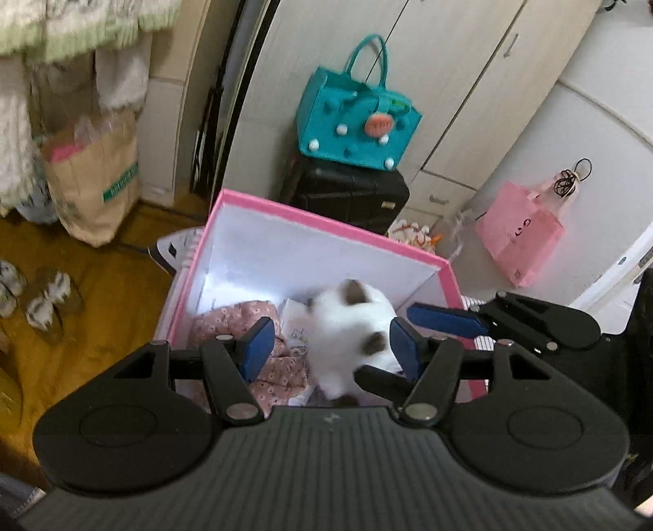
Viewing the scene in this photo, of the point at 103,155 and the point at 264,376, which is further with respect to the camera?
the point at 103,155

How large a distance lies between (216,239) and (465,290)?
117.7 cm

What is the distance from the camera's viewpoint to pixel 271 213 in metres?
0.216

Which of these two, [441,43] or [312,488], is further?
[441,43]

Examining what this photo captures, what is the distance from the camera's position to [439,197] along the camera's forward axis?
3.887ft

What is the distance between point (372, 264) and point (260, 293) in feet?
0.346

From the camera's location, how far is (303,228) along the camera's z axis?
0.226 metres

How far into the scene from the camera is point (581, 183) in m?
0.727

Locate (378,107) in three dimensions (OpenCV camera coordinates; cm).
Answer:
(12.0, -34.7, 66.7)

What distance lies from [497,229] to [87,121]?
4.508 ft

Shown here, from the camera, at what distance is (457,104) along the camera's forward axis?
2.820ft

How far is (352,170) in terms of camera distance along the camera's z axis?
31.22 inches

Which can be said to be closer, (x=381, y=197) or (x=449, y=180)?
(x=381, y=197)

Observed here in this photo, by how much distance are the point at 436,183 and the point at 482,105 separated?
36.7 cm

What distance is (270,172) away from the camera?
0.964 m

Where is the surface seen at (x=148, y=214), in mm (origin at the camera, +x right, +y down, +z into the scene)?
(-711, -150, 1047)

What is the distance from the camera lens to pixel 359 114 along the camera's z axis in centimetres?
67.5

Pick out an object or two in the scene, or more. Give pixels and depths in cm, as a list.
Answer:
- pink bag (518,233): 89.8 cm
- black suitcase (351,196): 80.7 cm
- brown paper bag (94,180): 60.4 cm
- pink floral cloth (229,327): 20.0 cm
- teal handbag (355,127): 70.3 cm
- pink box (327,223): 22.5 cm
